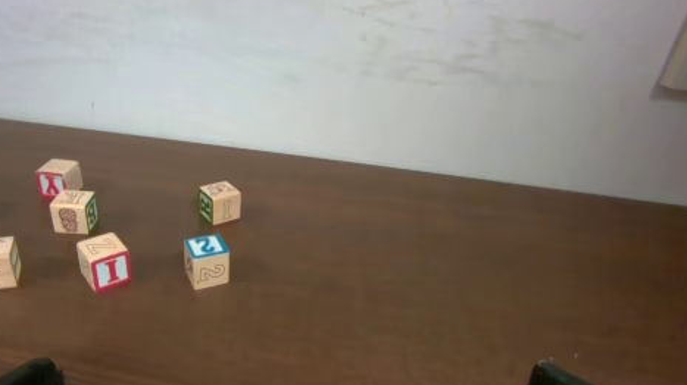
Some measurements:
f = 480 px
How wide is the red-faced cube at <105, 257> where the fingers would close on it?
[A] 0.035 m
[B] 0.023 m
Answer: A
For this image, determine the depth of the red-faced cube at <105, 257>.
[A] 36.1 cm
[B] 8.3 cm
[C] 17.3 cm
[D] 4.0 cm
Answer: A
